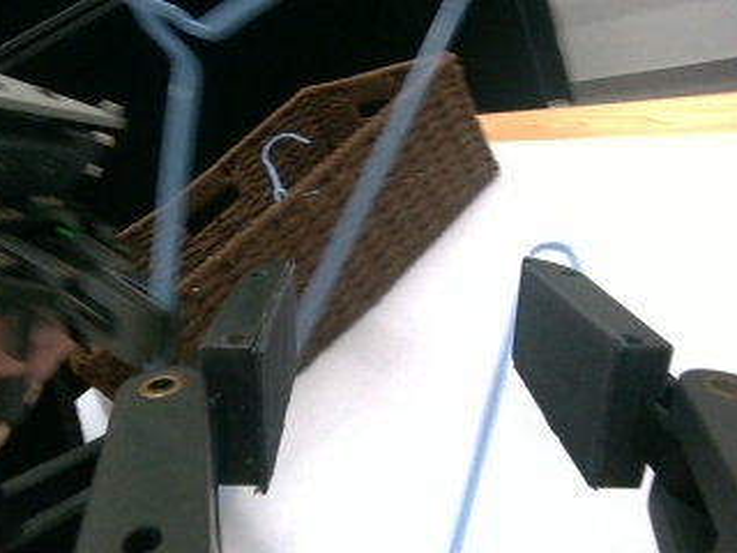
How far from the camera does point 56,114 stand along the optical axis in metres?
0.20

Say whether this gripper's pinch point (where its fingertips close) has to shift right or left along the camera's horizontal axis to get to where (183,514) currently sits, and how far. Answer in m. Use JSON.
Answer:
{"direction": "left", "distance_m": 0.025}

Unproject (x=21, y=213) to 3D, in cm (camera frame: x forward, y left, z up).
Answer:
(20.9, 14.8, 2.7)

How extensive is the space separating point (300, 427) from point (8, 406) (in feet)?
0.58

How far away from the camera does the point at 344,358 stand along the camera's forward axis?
386 mm

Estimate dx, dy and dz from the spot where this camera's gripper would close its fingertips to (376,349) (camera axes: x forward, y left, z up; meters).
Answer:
(0.264, 0.001, -0.046)

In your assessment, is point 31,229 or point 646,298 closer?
point 31,229

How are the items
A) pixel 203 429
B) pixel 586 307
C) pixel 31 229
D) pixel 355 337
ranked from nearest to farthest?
1. pixel 203 429
2. pixel 586 307
3. pixel 31 229
4. pixel 355 337

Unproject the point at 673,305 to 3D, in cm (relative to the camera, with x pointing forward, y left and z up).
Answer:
(28.4, -17.2, -1.6)

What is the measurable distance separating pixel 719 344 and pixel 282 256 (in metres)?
0.27

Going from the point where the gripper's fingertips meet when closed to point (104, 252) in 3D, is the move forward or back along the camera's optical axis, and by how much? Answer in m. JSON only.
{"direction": "forward", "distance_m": 0.099}

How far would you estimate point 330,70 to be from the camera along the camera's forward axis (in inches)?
49.91

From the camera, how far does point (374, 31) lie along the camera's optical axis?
4.334 ft

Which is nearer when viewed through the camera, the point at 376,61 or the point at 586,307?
the point at 586,307

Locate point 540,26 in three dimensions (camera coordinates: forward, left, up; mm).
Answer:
(1561, -535, 780)

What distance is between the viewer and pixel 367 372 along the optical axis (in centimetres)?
36.3

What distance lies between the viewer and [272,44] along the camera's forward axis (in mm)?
1169

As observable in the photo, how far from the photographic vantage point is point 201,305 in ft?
1.11

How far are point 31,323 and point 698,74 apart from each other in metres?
1.95

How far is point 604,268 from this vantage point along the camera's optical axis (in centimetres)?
32.9

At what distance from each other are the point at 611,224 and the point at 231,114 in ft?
3.22

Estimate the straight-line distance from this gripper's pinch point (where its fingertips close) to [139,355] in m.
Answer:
0.10

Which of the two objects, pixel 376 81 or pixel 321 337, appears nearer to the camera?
pixel 321 337

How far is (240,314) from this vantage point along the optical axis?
0.275 feet

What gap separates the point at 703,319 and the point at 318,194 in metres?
0.25

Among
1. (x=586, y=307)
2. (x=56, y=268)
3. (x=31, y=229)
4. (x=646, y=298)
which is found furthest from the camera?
(x=646, y=298)

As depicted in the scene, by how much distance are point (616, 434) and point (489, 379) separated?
0.23 metres
